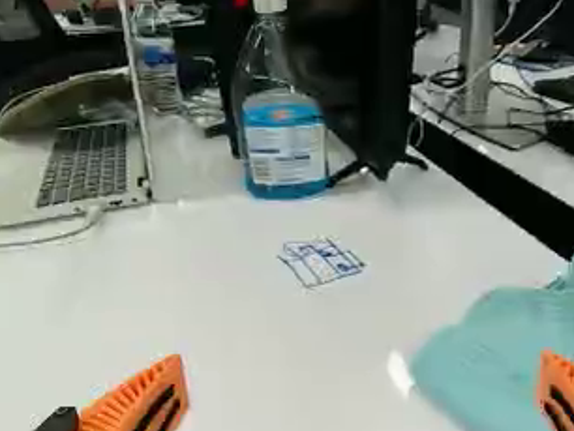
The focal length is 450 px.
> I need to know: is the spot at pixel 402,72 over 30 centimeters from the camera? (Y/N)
Y.
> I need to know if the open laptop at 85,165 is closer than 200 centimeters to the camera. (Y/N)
Y.
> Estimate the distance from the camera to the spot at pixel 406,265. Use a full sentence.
The estimated depth of the spot at pixel 406,265 from the camera is 45.2 centimeters.
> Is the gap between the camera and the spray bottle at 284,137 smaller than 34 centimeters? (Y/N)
N.
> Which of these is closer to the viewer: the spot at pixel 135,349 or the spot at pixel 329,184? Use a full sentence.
Of the two, the spot at pixel 135,349 and the spot at pixel 329,184, the one nearest the camera is the spot at pixel 135,349.
